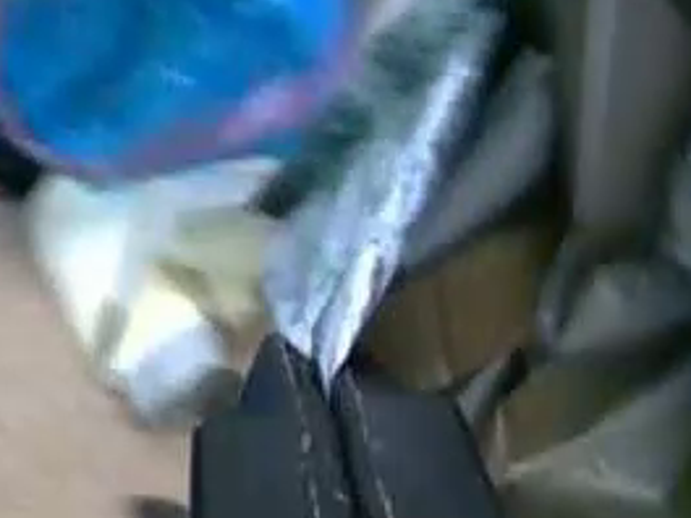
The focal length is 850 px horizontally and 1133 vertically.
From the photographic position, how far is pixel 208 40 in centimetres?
58.5

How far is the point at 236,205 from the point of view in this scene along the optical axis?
24.13 inches

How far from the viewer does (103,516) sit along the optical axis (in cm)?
48.6

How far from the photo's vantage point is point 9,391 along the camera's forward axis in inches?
19.80

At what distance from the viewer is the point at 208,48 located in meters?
0.584

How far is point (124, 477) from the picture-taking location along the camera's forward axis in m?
0.516

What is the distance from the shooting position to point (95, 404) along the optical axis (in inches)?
21.31

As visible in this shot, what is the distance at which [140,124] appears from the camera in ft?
1.842

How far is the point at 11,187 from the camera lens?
2.000 feet

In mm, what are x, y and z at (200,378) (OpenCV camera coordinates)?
(-99, 60, 565)
